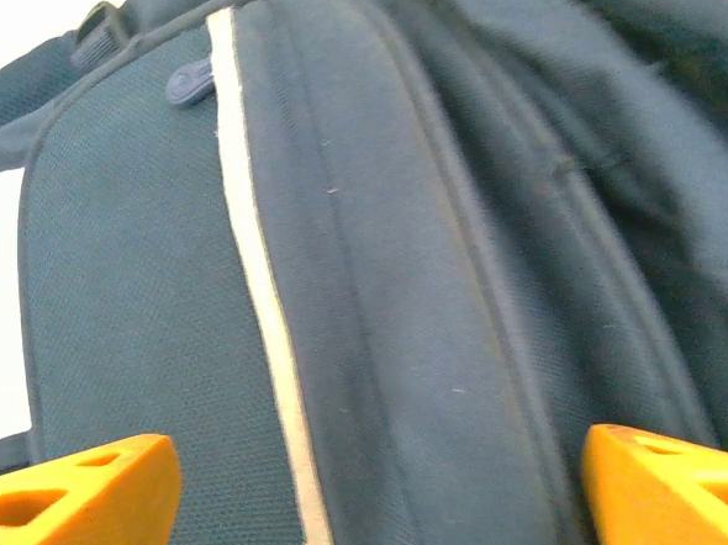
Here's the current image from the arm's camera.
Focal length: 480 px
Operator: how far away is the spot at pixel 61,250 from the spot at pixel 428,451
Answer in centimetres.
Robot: 14.5 cm.
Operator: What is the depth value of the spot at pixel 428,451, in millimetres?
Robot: 99 mm.
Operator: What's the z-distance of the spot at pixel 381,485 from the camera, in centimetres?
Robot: 10.3 cm.
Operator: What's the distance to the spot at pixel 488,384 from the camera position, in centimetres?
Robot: 9.6 cm.
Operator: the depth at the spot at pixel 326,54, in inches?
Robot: 5.2 in.
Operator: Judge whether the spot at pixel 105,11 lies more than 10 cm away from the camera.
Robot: Yes.
